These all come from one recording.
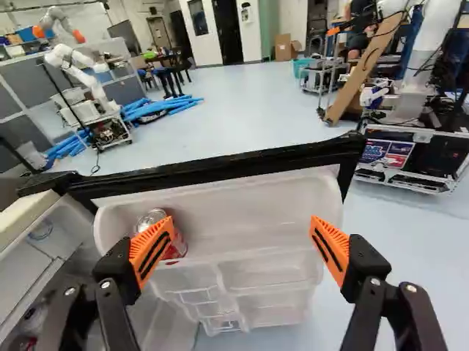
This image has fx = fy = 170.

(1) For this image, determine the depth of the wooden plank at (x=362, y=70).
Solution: 158 cm or so.
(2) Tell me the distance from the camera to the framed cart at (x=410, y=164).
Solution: It's about 102 cm away.
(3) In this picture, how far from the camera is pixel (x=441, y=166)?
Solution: Pixel (x=441, y=166) sits about 95 cm away.
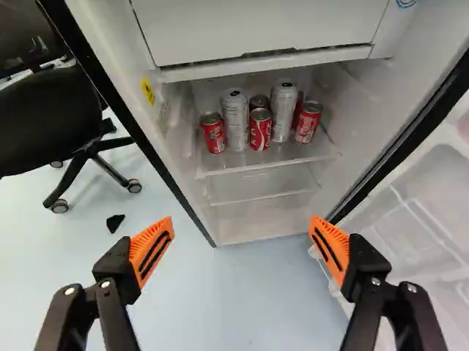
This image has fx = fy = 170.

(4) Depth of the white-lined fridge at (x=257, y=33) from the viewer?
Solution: Estimated at 24 cm.
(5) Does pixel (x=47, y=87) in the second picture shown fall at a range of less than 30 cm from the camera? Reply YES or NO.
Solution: NO.
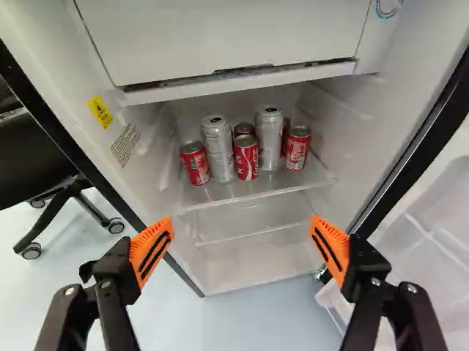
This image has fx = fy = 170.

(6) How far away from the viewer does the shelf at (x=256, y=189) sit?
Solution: 43 cm or so.
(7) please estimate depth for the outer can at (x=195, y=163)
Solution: 40 cm.
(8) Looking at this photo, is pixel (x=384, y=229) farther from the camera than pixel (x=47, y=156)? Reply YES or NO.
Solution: NO.
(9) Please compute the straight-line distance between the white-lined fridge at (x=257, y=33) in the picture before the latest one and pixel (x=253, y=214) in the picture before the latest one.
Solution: Looks like 65 cm.
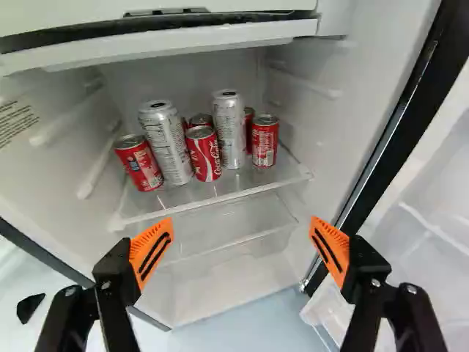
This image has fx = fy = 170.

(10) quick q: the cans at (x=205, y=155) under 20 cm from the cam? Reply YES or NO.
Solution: NO.
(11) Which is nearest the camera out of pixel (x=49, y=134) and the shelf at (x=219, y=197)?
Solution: Pixel (x=49, y=134) sits closer.
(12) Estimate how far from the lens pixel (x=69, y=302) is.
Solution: I'd estimate 9 cm.
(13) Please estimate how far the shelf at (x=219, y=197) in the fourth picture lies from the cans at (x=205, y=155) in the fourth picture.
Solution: About 8 cm apart.
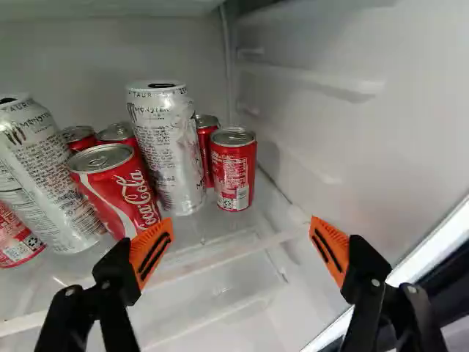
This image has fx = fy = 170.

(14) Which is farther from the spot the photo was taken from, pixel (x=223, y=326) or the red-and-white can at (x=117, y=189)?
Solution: Looks like pixel (x=223, y=326).
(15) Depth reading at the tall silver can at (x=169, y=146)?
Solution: The depth is 18 cm.
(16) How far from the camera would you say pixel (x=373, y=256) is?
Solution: 12 cm.
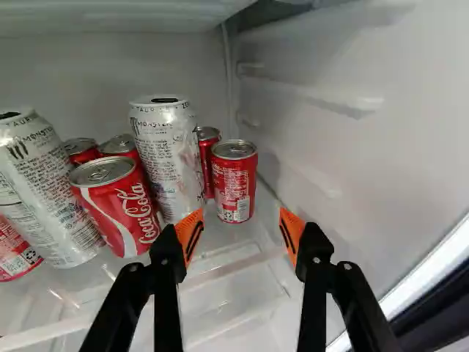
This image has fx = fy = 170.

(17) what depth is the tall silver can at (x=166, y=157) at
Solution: Around 18 cm.
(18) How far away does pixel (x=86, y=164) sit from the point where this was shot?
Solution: The depth is 17 cm.
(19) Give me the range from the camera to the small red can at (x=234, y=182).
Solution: I'd estimate 21 cm.
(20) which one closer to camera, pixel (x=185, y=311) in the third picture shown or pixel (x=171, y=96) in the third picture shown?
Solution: Should be pixel (x=171, y=96) in the third picture shown.
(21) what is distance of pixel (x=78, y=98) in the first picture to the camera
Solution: It's roughly 206 cm from the lens.
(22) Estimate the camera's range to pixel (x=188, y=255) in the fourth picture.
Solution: Depth: 42 cm.
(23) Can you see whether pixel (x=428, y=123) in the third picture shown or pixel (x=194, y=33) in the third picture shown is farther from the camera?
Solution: pixel (x=428, y=123) in the third picture shown
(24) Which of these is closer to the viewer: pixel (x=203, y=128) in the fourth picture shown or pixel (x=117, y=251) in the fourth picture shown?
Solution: Pixel (x=117, y=251) in the fourth picture shown sits closer.
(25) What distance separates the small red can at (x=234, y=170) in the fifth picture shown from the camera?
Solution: About 21 cm.
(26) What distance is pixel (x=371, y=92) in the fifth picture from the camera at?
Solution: Looks like 13 cm.
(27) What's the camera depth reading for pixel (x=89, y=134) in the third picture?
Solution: About 18 cm from the camera.
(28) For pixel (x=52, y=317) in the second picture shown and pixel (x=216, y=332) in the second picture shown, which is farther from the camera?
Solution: Pixel (x=216, y=332) in the second picture shown, it's more distant.
